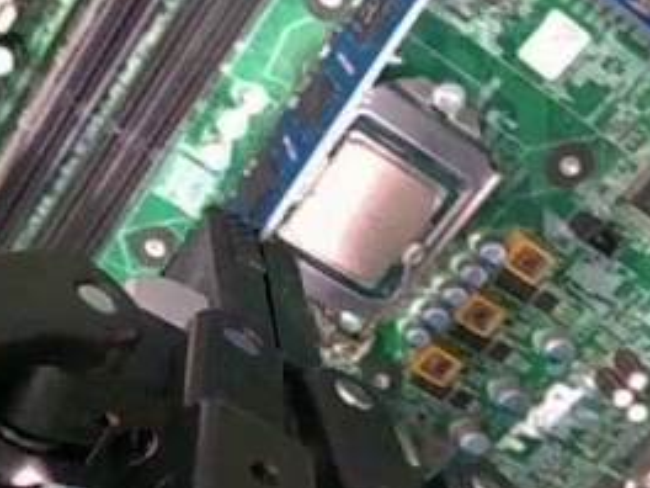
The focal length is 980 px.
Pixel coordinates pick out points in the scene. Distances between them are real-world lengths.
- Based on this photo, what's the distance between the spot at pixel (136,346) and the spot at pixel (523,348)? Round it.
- 18 cm
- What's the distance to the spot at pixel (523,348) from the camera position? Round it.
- 28 cm
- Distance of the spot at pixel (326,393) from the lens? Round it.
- 13 cm
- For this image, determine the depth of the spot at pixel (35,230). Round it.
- 24 cm
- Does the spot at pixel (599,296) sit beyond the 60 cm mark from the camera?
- No
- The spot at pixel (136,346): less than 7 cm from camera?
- No
